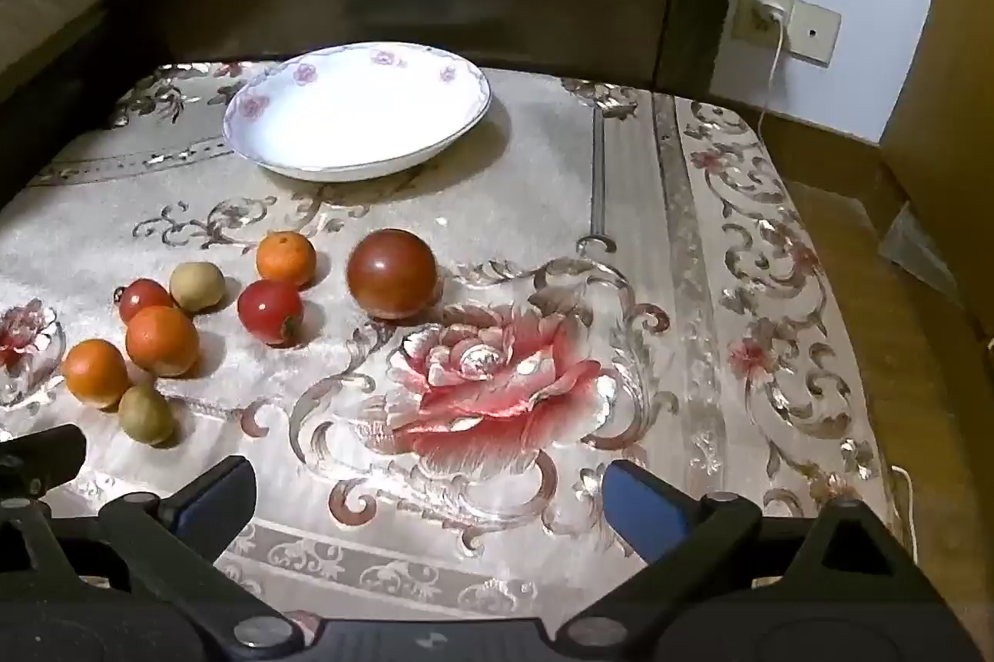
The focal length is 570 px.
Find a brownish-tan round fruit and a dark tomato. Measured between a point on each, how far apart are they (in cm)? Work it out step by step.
Brownish-tan round fruit: at (390, 273), depth ≈ 24.7 cm
Dark tomato: at (270, 307), depth ≈ 24.8 cm
Gap in the image plane ≈ 5.6 cm
Depth gap = 24.8 - 24.7 = 0.1 cm
Straight-line distance = √(gap in the image plane² + depth gap²) = √(5.6² + 0.1²) = 5.6 cm
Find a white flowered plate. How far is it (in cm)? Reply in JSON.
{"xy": [360, 110], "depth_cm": 39.0}
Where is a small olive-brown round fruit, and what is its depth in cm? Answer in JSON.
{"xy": [147, 418], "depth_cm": 21.5}
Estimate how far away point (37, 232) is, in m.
0.327
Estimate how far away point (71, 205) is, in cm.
34.4
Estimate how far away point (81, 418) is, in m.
0.234
